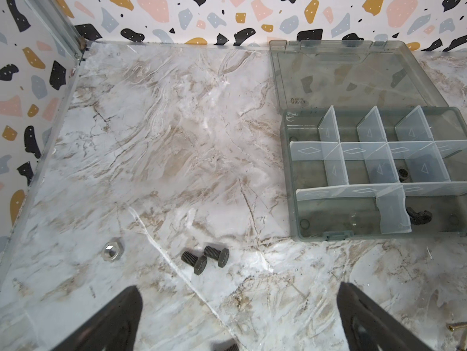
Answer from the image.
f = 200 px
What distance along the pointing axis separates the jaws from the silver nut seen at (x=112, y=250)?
Something like 15.9 cm.
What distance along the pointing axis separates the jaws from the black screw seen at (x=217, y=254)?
The black screw seen at (x=217, y=254): 14.9 cm.
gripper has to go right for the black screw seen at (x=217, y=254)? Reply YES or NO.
NO
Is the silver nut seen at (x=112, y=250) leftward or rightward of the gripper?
Easy: left.
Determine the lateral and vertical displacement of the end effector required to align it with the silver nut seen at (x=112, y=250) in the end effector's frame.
Aligning the claw with the silver nut seen at (x=112, y=250) in the tool frame takes 18.3 cm to the left and 12.3 cm down.
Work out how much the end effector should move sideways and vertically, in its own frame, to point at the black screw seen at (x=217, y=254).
Go 3.0 cm to the left and 12.1 cm down.
